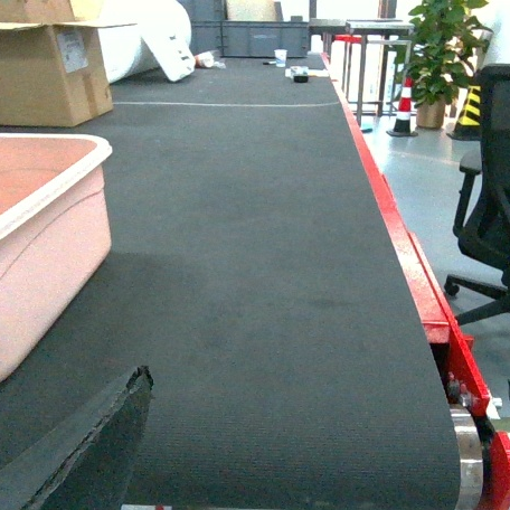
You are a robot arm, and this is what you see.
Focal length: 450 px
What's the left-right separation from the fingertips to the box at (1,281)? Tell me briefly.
24.4 centimeters left.
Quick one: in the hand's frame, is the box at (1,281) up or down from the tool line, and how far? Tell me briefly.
Shift 11.2 centimeters down.
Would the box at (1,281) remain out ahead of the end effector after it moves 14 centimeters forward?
yep
